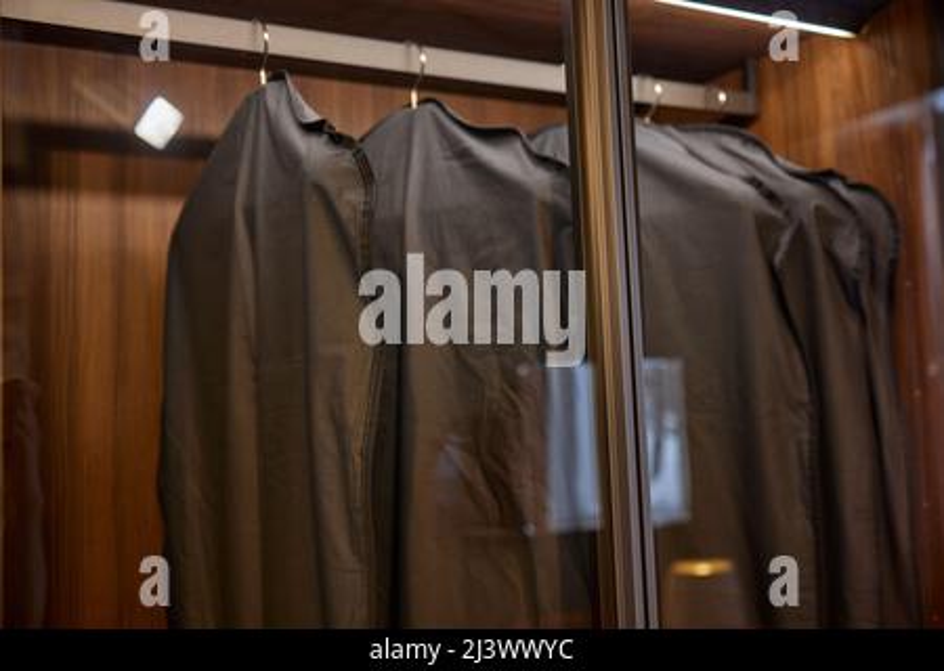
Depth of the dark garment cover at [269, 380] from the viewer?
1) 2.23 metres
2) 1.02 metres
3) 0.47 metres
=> 1
